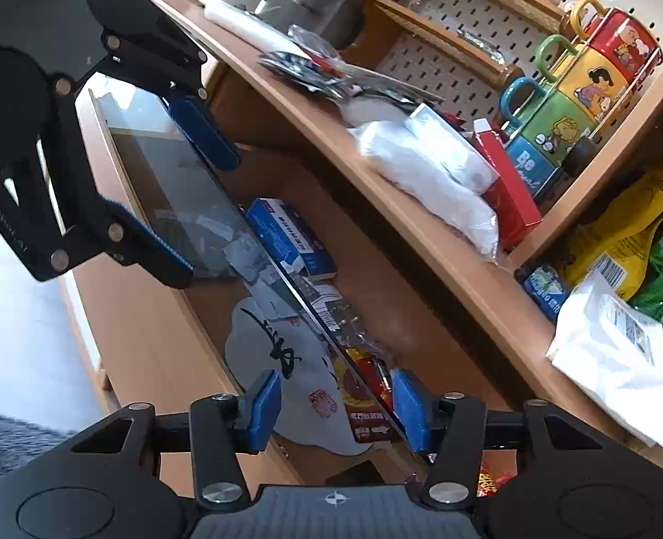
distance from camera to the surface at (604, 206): 365 mm
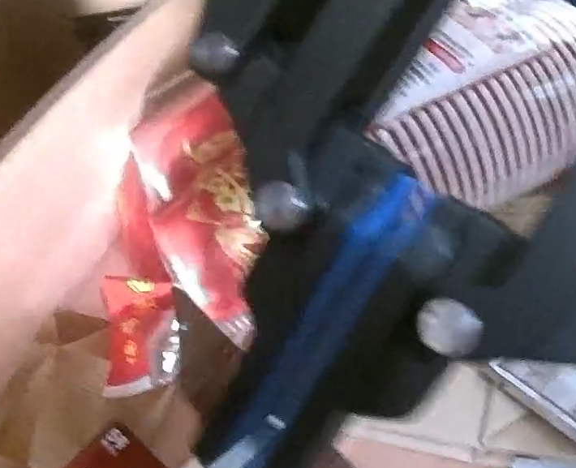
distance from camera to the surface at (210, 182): 225 mm
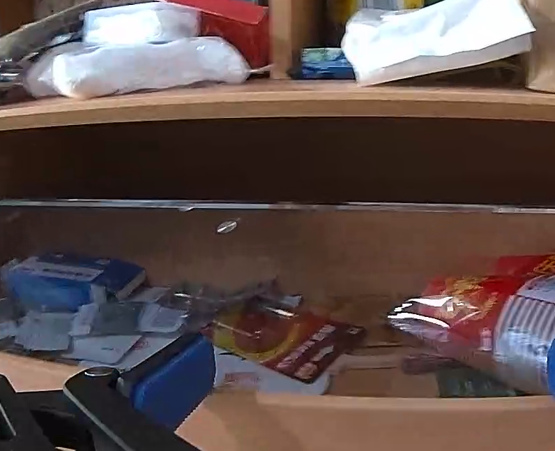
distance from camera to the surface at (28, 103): 355 mm
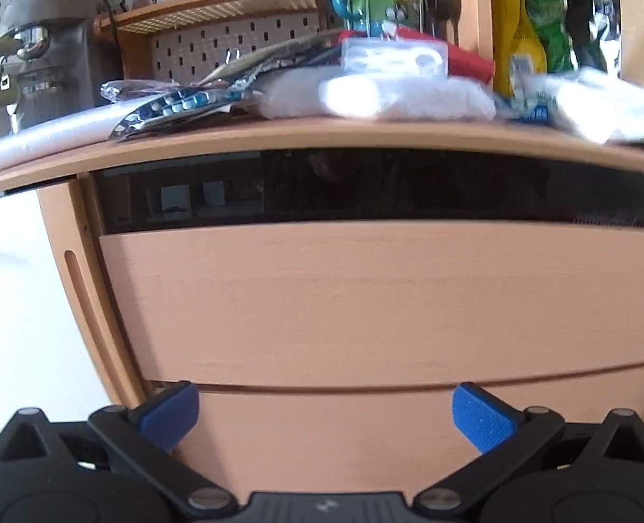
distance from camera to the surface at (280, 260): 299 mm
